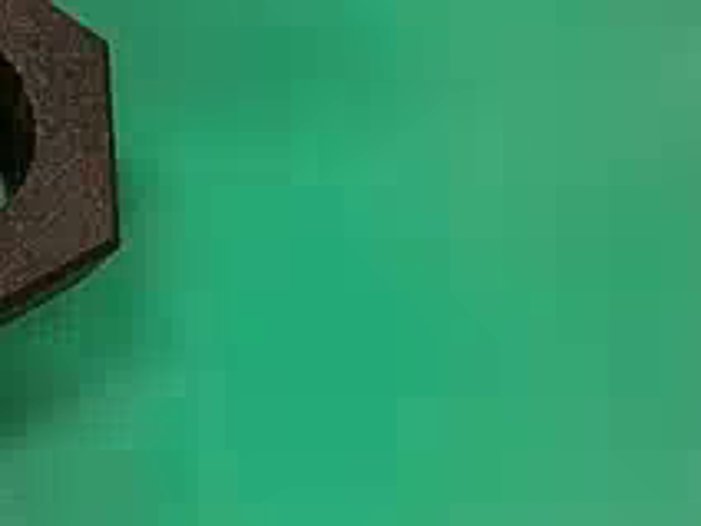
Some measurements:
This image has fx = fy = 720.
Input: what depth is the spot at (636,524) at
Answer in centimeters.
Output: Depth: 33.5 cm.
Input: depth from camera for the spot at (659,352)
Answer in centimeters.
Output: 36.1 cm.
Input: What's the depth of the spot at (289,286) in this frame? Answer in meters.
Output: 0.296 m or so.
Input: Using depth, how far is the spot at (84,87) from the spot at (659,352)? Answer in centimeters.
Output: Approximately 29.0 cm.
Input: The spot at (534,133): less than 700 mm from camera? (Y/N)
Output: Y
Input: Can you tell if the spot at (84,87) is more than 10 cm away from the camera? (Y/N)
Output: Y
